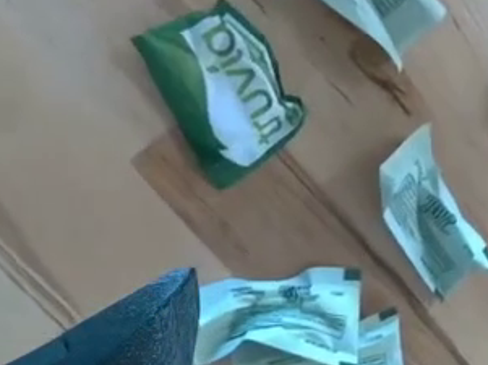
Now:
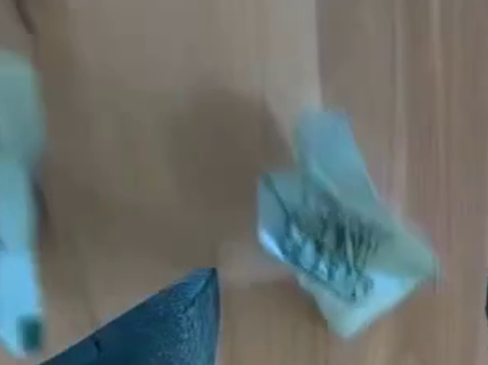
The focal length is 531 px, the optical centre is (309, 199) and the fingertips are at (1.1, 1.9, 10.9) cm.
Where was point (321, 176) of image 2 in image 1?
out of view
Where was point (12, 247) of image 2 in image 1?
[458, 218]
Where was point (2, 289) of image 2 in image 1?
[469, 239]
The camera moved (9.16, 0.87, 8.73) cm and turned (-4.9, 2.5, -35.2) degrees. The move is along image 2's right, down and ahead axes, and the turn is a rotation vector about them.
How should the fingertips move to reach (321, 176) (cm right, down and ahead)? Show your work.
In image 1: out of view, so can't triangulate
Depth by eye ~ 9.4 cm
Right of the camera = (x - centre x) * depth / focal length = (321 - 309) * 9.4 / 531 = 0.2 cm
Down from the camera = (y - centre y) * depth / focal length = (176 - 199) * 9.4 / 531 = -0.4 cm
Offset = (right, down, depth) - fingertips = (0.2, -0.4, 9.4) - (1.1, 1.9, 10.9) = (-0.9, -2.3, -1.5) cm
Would the fingertips close on that exact spot? no
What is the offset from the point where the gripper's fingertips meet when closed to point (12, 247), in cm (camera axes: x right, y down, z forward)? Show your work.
In image 1: (458, 218)
Lens distortion: small
Without the rotation = (458, 218) rotated by (4.9, -2.5, 35.2) degrees = (410, 250)
Disparity in x = 410 - 12 = 398 px
Pixels from centre = 410 - 309 = 101 px
Depth = (focal length * move right - pixels from centre * move ahead) / disparity = (531 * 9.16 - 101 * 8.73) / 398 = (4863.96 - 881.73) / 398 = 3982.23 / 398 = 10.0 cm
Right of the camera = (x - centre x) * depth / focal length = (12 - 309) * 10.0 / 531 = -5.6 cm
Down from the camera = (y - centre y) * depth / focal length = (247 - 199) * 10.0 / 531 = 0.9 cm
Offset = (right, down, depth) - fingertips = (-5.6, 0.9, 10.0) - (1.1, 1.9, 10.9) = (-6.7, -1.0, -0.9) cm
Would the fingertips close on that exact spot? no
